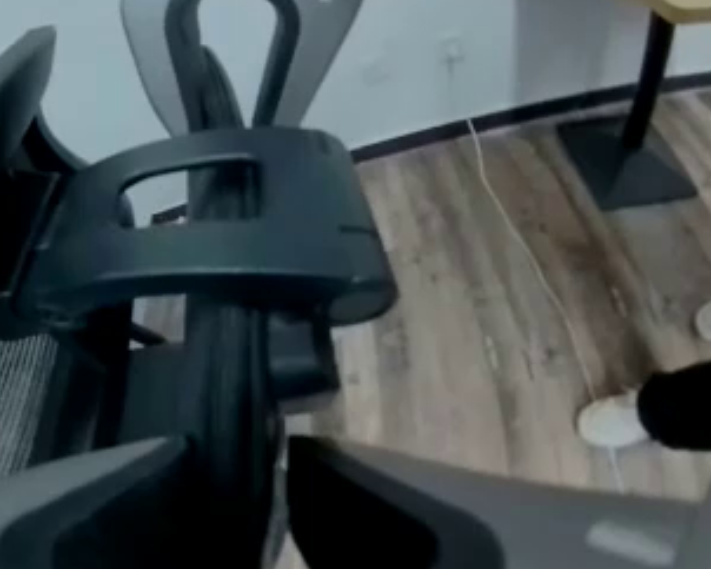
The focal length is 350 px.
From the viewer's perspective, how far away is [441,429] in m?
0.883

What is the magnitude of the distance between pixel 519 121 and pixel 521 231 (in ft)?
1.537

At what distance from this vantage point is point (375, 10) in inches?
33.95

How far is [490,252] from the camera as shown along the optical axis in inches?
42.32

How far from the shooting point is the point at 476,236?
111.0cm

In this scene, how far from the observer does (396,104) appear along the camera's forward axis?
1.142 metres

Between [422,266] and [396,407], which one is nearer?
[396,407]

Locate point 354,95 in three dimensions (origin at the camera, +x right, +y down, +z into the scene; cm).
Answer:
(2.6, -60.0, 108.4)

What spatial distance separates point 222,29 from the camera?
2.467 feet

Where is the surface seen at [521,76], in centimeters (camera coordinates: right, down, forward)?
(58.7, -65.7, 111.0)

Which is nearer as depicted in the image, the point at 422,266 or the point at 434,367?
the point at 434,367

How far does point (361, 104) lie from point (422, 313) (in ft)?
2.240

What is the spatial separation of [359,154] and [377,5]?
1.704 feet

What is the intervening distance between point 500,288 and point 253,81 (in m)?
0.896

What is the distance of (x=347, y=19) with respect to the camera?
0.150 m

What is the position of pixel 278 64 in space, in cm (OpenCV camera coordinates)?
(-3.2, -11.3, 16.2)

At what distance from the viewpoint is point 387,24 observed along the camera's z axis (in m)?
0.904

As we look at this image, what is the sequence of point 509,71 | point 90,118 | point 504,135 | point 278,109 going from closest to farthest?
point 278,109, point 90,118, point 509,71, point 504,135

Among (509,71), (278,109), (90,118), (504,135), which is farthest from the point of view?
(504,135)

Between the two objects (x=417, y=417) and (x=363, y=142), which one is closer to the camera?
(x=417, y=417)

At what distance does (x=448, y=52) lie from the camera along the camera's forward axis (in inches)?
39.73

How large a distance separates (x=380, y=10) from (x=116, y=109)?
0.810 meters

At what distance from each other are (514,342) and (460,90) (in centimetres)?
78.5
